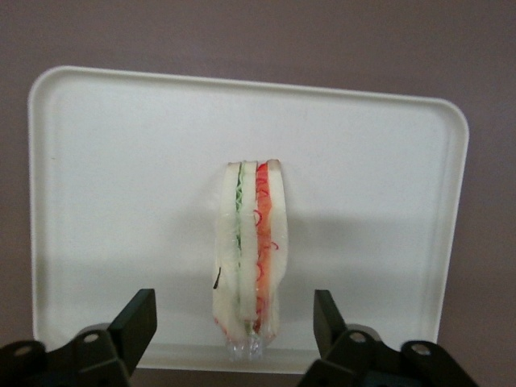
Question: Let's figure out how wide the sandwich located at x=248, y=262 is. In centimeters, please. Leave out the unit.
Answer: 5.0

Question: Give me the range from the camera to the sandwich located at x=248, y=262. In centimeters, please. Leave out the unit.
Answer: 20.5

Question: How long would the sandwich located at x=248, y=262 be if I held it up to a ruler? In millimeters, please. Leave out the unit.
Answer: 150

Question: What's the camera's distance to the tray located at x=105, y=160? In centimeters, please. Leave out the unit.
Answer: 27.3

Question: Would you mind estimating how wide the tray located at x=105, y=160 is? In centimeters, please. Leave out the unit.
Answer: 27.3

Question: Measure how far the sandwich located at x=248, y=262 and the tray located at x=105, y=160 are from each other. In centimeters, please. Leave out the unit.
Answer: 16.3

